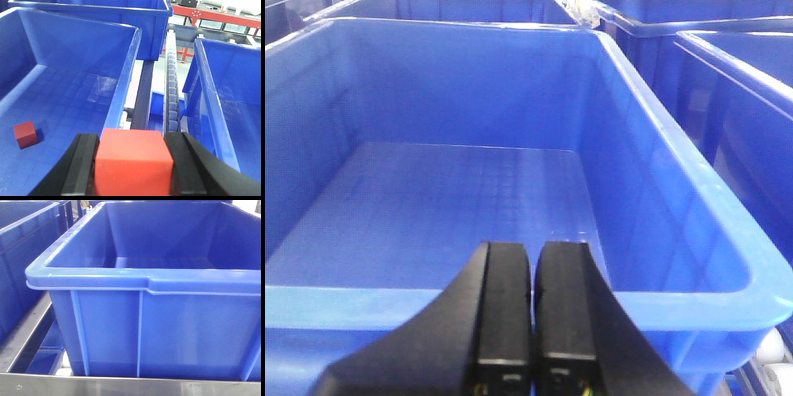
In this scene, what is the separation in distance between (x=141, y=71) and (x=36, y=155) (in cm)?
38.2

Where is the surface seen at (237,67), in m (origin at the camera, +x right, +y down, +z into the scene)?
(0.292, -0.065, 0.556)

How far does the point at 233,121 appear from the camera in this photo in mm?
554

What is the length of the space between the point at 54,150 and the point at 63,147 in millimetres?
17

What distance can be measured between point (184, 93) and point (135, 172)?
0.56 meters

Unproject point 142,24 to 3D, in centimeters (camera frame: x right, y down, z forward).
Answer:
(3.6, -19.9, 60.5)

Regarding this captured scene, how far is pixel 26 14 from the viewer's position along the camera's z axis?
553 mm

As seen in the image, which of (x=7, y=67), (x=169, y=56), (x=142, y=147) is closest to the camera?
(x=142, y=147)

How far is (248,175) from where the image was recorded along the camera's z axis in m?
0.43

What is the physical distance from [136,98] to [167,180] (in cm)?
45.1

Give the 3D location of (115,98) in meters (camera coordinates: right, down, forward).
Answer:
(-0.022, 0.010, 0.310)

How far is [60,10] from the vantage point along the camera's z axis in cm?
57.7

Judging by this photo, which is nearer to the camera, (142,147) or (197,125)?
(142,147)

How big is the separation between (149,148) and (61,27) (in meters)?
0.55

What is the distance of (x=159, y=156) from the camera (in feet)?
0.28

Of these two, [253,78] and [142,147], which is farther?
[253,78]

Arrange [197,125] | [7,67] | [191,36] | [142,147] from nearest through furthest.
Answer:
[142,147], [197,125], [7,67], [191,36]

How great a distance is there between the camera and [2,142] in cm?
41.5

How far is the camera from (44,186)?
0.233 ft

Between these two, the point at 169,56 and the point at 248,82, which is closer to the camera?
the point at 248,82

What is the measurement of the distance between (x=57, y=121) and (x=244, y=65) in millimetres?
502

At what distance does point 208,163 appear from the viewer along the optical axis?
0.08 meters

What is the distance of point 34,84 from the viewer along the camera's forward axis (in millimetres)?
565
